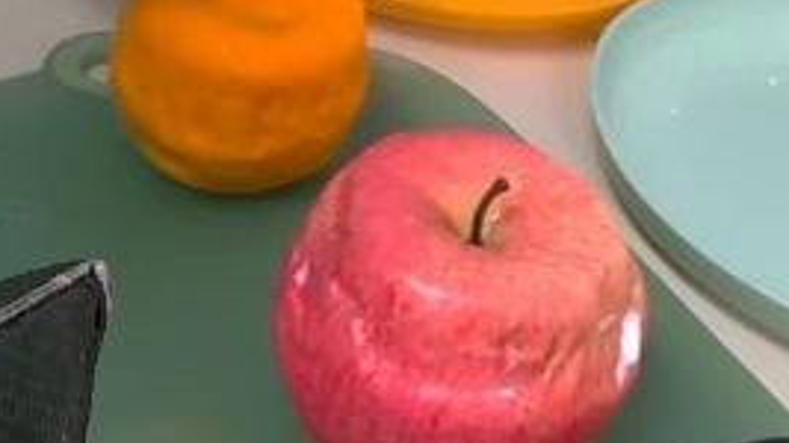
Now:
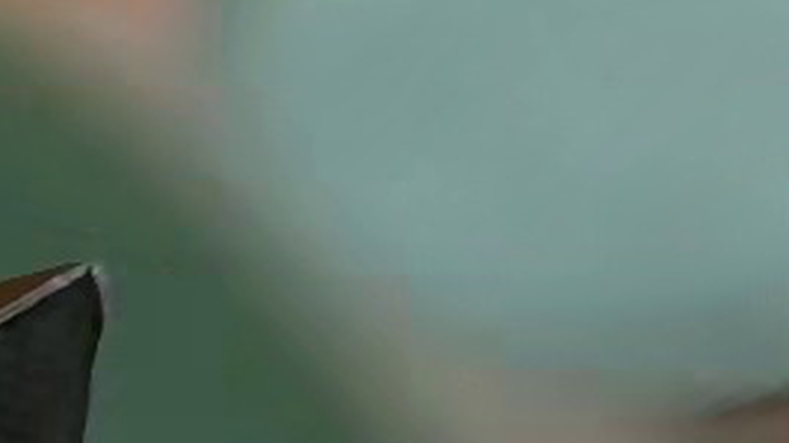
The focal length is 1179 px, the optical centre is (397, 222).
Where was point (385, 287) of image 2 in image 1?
[747, 285]
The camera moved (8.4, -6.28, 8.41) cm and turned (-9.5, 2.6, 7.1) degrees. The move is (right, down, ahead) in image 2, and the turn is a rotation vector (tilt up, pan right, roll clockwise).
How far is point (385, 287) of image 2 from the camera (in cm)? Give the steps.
Same point in image 1: (747, 285)
Lens distortion: small
Without the rotation = (747, 285) rotated by (9.5, -2.6, -7.1) degrees = (685, 49)
Shift in x = 685 - 385 = 300 px
Pixels from centre = 685 - 397 = 288 px
Depth = (focal length * move right - pixels from centre * move ahead) / shift = (1179 * 8.4 - 288 * 8.41) / 300 = (9903.6 - 2422.08) / 300 = 7481.52 / 300 = 24.9 cm
